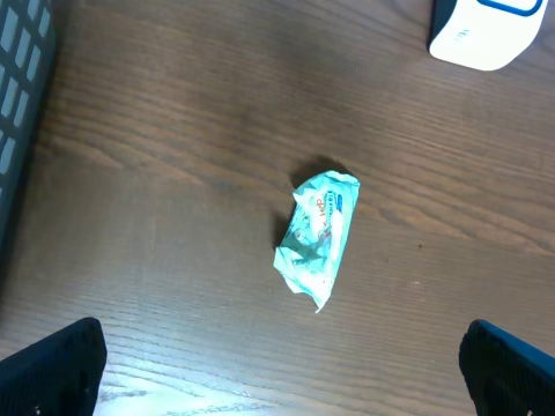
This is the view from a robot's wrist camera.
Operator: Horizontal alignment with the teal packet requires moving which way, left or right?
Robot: right
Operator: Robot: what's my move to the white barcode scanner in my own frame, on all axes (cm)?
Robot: right: 19.5, then up: 6.9, then forward: 32.7
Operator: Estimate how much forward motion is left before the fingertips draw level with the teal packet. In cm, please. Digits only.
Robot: 19.9
